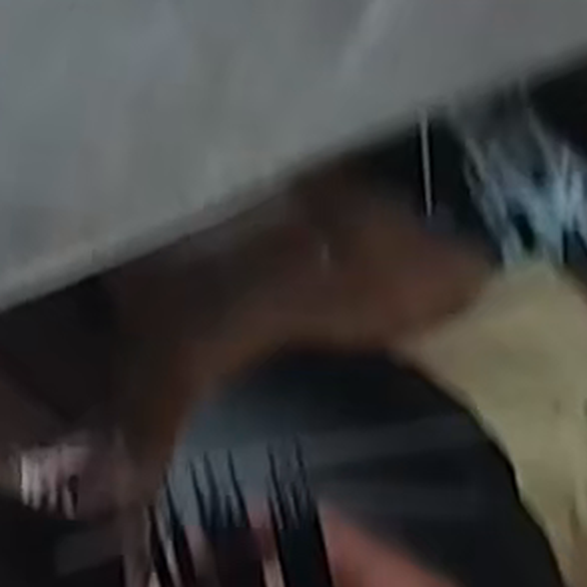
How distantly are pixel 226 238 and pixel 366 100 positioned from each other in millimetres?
752

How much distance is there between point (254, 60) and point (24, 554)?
275 mm

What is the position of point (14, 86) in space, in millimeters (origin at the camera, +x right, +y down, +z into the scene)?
(-86, -64, 349)

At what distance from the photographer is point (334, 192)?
44.80 inches

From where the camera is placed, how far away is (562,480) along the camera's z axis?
109.5 centimetres

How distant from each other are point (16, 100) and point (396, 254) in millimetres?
823

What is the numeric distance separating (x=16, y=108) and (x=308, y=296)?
0.81 meters

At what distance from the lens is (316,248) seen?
3.761 feet

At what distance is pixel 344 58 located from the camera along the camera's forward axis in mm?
346

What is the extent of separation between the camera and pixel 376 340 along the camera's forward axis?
3.794 feet

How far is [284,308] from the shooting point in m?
1.14

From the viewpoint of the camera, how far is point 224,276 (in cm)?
109.8

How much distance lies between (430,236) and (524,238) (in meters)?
0.09

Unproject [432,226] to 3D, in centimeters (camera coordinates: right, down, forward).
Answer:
(13.6, -6.7, 114.1)

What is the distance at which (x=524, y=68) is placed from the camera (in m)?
0.35

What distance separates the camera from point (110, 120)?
1.135ft

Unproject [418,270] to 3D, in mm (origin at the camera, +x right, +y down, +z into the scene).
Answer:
(123, -24, 1150)

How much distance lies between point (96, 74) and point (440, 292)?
0.83 metres
